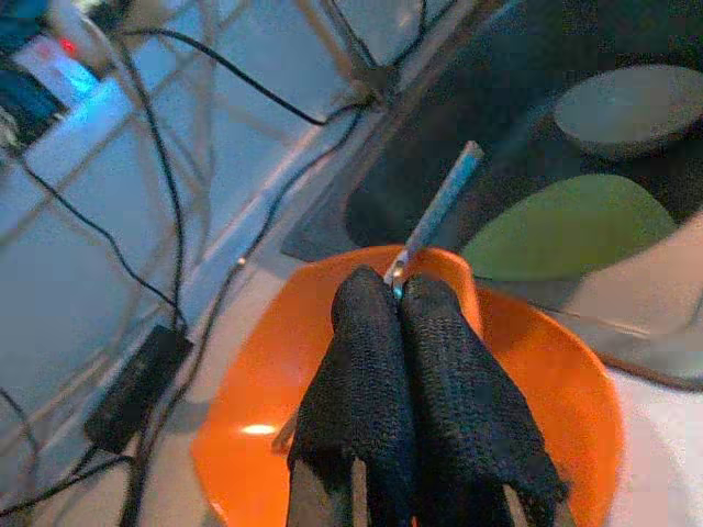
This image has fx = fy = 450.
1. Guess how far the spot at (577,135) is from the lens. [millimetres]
526
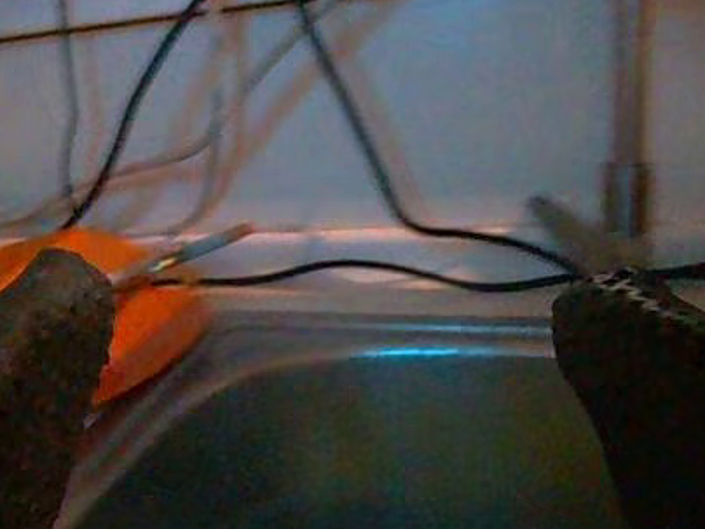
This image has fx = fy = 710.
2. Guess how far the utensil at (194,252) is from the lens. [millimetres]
345
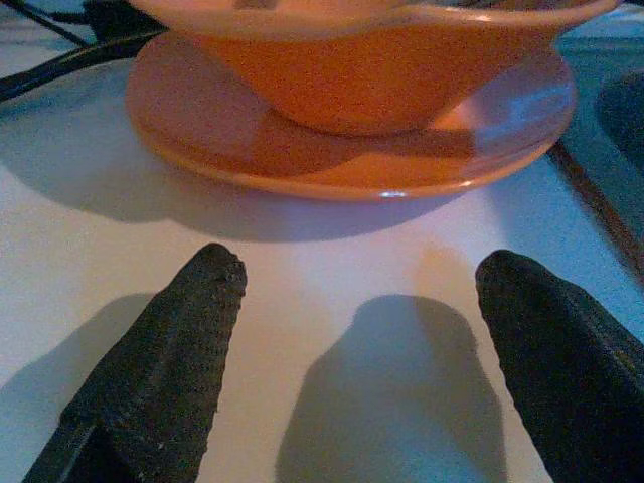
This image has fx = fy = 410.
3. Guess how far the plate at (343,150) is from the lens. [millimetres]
154
